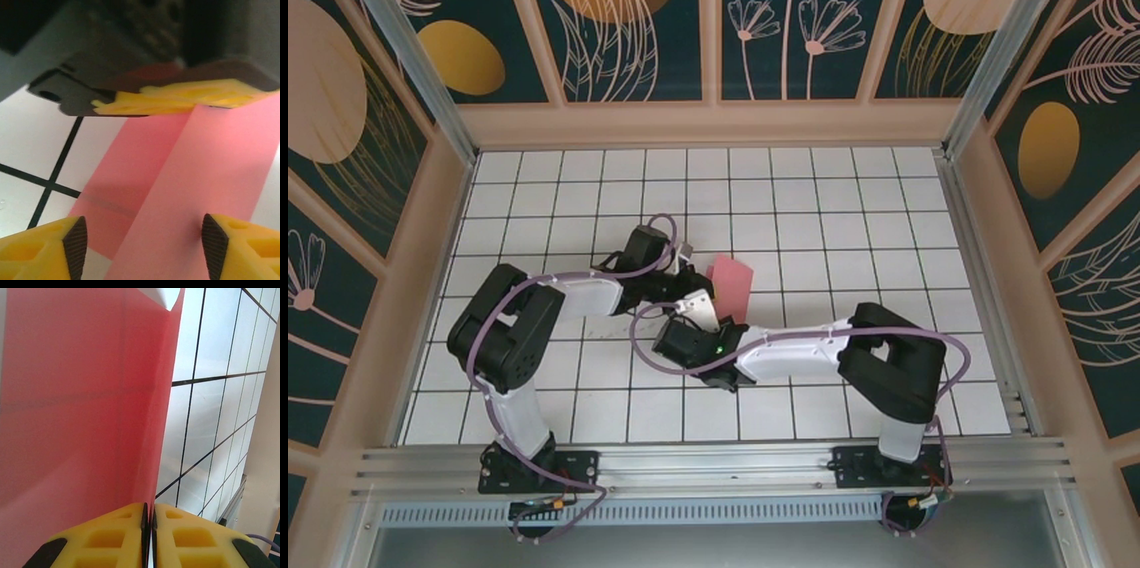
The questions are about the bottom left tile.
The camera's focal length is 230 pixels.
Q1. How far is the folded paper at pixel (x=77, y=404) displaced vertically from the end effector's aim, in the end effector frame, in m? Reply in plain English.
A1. 0.033 meters up.

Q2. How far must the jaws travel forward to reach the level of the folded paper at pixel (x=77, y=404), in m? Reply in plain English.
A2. Looks like 0.036 meters.

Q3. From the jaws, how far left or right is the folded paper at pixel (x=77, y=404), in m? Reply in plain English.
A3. Probably 0.035 meters to the left.

